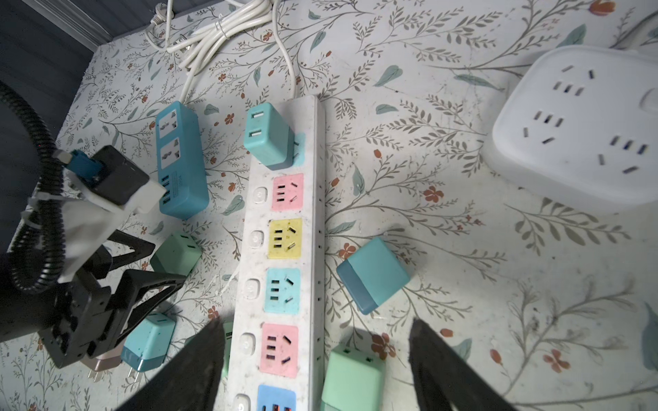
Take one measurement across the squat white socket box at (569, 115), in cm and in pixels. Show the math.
Physical size ≈ 10.9 cm
Opposite edges: (569, 46), (569, 206)
Size in the image = 206 - 46 = 160 px
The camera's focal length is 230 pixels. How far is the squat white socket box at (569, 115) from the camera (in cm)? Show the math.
Distance = focal length · physical size / size in the image = 230 · 10.9 / 160 = 15.7 cm
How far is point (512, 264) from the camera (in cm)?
17.1
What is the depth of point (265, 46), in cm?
34.2
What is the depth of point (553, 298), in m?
0.158
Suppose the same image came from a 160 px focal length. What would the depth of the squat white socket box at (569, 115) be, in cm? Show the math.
Distance = focal length · physical size / size in the image = 160 · 10.9 / 160 = 10.9 cm
